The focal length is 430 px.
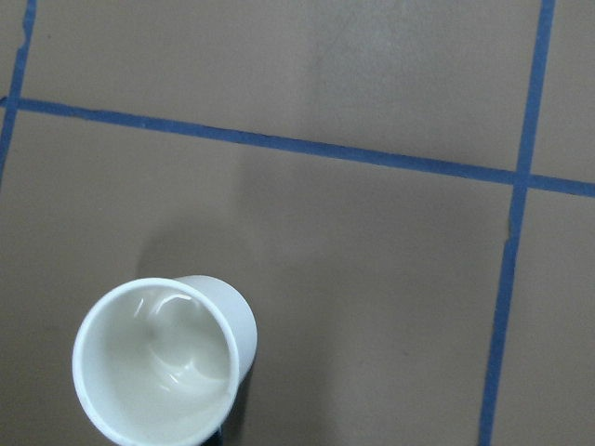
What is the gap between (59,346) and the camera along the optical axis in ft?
1.09

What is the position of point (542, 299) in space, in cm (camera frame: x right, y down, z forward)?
(17.4, 5.6, 30.6)

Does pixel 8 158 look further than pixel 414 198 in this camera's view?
Yes

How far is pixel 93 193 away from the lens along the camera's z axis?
33.5cm

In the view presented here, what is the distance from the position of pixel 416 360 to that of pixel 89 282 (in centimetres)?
25.3

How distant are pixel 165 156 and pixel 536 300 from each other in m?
0.29

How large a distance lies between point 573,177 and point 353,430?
0.794ft

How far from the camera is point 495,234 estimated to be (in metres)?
0.31

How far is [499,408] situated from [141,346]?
26.0cm

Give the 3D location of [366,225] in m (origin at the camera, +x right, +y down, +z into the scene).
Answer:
(0.050, 0.003, 0.318)

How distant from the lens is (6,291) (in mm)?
337

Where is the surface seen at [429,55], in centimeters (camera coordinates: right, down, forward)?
(9.7, -12.4, 32.0)

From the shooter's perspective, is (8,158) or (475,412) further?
(8,158)

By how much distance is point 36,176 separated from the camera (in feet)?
1.11

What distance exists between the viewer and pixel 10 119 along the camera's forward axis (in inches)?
13.53

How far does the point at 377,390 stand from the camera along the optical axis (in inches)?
12.27

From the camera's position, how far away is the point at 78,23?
1.123 feet

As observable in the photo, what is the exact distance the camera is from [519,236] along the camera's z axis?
0.31m

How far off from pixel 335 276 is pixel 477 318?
0.347ft

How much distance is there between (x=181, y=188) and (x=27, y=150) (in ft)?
0.43
